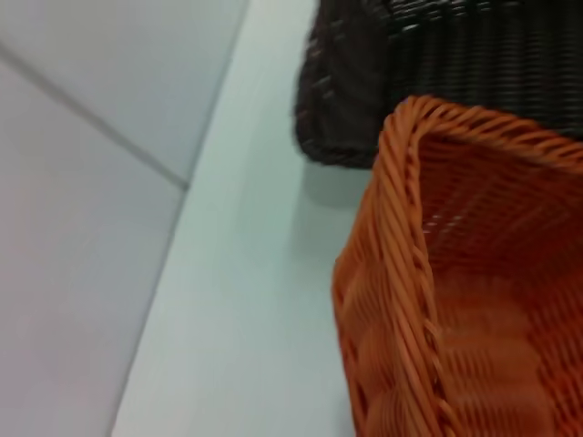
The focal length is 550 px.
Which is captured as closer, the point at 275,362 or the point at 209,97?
the point at 275,362

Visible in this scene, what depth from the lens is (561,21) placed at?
0.461 metres

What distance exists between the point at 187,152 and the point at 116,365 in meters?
0.249

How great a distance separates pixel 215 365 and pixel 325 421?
0.126 meters

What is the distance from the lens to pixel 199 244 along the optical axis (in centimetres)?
59.7

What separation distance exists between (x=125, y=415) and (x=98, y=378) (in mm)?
45

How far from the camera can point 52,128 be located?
0.510 metres

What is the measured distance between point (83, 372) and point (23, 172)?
195mm

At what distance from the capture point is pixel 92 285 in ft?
1.798

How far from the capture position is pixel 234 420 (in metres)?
0.487

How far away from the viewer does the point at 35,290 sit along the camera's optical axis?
1.633ft

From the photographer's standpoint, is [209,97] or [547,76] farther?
[209,97]

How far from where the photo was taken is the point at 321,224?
0.524 metres

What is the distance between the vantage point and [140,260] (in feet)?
1.959

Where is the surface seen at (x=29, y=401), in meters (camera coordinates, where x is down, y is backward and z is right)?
(0.157, -0.485, -0.221)

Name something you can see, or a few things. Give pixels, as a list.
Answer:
- orange basket (474, 300)
- brown basket (394, 218)

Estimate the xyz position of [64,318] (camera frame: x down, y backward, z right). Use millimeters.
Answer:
(91, -522, -206)
